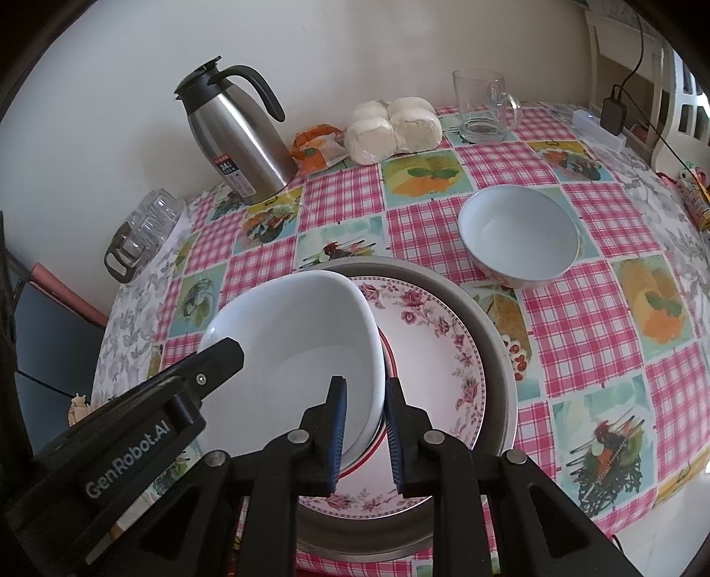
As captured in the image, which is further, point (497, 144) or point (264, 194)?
point (264, 194)

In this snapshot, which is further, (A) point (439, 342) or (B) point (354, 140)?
(B) point (354, 140)

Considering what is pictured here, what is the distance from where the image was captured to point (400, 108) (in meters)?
0.325

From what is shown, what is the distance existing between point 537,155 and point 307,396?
435 millimetres

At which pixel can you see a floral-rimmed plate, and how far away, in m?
(426,329), 0.205 m

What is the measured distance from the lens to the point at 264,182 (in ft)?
1.340

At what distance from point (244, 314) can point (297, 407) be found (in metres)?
0.064

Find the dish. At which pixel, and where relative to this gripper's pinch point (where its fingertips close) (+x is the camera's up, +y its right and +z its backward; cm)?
[293,351], offset (1.2, -4.4, -4.2)

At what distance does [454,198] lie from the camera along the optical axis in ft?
0.988

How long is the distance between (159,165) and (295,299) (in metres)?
0.708

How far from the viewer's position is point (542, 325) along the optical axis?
0.682 ft

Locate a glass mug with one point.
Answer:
(484, 107)

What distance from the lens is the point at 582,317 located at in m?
0.194

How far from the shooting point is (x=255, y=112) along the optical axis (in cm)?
32.7

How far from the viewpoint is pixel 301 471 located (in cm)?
6.4

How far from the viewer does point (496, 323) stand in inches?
8.82

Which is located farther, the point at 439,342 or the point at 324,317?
the point at 439,342

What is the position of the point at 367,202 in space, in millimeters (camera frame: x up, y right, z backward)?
(146, 10, -342)

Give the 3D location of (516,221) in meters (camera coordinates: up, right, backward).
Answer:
(0.090, 0.156, -0.228)

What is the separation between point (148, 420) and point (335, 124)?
0.624m
